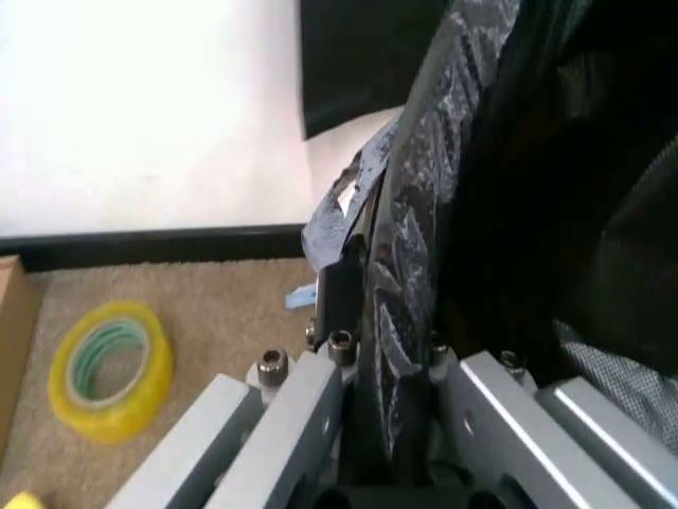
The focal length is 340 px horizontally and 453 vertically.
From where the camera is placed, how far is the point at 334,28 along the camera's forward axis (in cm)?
29.1

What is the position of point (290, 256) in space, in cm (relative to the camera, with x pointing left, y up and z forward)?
(7.3, 0.0, 53.2)

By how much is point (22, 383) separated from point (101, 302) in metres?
0.10

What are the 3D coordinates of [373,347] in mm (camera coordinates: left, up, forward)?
(-9, -17, 87)

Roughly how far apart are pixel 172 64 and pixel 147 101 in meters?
0.05

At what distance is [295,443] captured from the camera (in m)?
0.07

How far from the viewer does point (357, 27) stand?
0.30 metres

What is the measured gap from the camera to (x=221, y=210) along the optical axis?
1.539 feet

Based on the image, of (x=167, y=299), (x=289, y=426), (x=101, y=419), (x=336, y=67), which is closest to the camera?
(x=289, y=426)

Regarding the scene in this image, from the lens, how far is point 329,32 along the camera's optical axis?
0.29 metres

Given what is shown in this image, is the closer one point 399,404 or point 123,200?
point 399,404

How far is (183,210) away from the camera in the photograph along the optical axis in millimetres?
461

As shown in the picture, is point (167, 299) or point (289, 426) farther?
point (167, 299)

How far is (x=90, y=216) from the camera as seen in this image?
44.7cm

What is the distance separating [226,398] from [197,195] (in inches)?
16.20

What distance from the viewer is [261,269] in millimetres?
522

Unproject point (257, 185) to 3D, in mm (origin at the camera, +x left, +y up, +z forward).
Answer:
(105, 70, 450)

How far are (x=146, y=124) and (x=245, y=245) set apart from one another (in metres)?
0.18

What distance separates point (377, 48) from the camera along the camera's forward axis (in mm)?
322

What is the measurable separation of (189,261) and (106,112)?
0.20 meters

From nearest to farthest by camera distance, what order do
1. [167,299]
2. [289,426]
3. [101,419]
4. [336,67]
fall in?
[289,426]
[336,67]
[101,419]
[167,299]

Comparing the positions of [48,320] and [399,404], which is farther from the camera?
[48,320]

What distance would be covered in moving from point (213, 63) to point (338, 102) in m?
0.13
